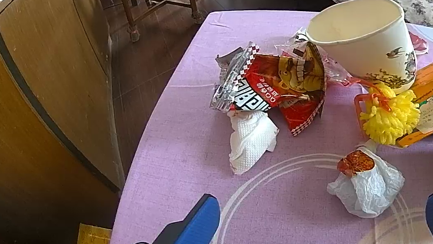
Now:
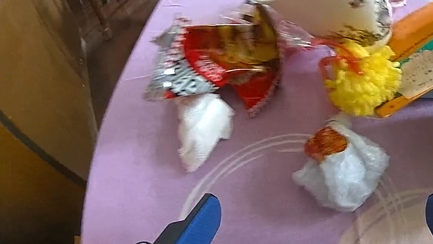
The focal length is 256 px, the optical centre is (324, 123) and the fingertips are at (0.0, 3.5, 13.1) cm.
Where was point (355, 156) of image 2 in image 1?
[379, 174]
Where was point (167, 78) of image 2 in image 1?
[233, 93]
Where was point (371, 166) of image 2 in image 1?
[391, 184]
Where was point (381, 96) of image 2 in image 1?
[403, 130]
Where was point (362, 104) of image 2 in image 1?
[388, 135]
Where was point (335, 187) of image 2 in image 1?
[362, 197]
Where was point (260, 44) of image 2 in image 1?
[309, 76]
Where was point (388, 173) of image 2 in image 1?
[402, 193]
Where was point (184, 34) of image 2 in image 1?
[251, 59]
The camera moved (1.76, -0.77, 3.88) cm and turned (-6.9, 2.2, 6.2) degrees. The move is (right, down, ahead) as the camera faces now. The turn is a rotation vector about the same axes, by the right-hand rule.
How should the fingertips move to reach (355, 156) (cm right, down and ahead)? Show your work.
Same point in image 1: (379, 174)
Lens distortion: too large to triangulate
Estimated depth: about 14.5 cm
Right of the camera = (x - centre x) * depth / focal length = (355 - 324) * 14.5 / 256 = 1.8 cm
Down from the camera = (y - centre y) * depth / focal length = (156 - 123) * 14.5 / 256 = 1.9 cm
Offset = (right, down, depth) - fingertips = (1.8, 1.9, 14.5) - (0.0, 3.5, 13.1) = (1.8, -1.6, 1.4) cm
If I closed now, would that point be between the fingertips? no
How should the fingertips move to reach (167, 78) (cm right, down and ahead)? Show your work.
Same point in image 1: (233, 93)
Lens distortion: too large to triangulate
Estimated depth: about 12.5 cm
Right of the camera: about -9.0 cm
Down from the camera: about -2.6 cm
Offset = (right, down, depth) - fingertips = (-9.0, -2.6, 12.5) - (0.0, 3.5, 13.1) = (-9.0, -6.1, -0.6) cm
If I closed now, would that point be between the fingertips? no
